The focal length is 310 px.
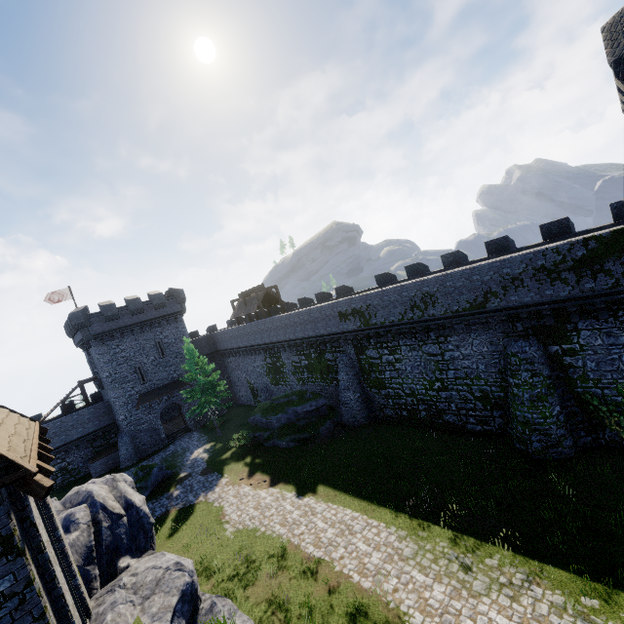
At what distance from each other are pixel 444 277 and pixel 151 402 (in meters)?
33.7

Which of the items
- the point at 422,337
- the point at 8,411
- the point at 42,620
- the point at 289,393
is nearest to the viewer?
the point at 42,620

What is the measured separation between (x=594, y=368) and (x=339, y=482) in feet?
47.8

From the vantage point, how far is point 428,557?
12383 mm

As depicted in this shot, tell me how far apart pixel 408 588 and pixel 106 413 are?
35.9m

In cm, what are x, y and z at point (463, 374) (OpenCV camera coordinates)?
(957, 397, 1969)

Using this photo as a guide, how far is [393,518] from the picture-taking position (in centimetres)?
1489

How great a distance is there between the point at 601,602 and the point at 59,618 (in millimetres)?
14084

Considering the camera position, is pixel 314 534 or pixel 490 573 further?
pixel 314 534

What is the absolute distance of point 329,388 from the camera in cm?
2947

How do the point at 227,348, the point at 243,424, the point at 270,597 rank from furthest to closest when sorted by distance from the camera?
the point at 227,348 → the point at 243,424 → the point at 270,597

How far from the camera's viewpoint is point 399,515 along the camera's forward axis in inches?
589

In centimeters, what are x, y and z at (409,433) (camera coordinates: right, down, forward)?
(687, 851, 2188)

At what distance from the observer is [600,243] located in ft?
43.6

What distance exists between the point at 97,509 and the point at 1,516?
29.7ft

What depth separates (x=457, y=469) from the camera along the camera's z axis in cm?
1667

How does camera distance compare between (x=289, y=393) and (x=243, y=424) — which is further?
(x=243, y=424)

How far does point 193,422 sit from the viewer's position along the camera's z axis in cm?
3816

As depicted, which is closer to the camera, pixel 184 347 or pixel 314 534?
pixel 314 534

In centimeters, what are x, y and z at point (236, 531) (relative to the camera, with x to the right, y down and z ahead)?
(-417, 1214, 1723)

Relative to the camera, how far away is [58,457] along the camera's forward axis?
32.5 m

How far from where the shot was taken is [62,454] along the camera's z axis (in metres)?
32.8

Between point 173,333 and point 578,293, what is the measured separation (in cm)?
3809
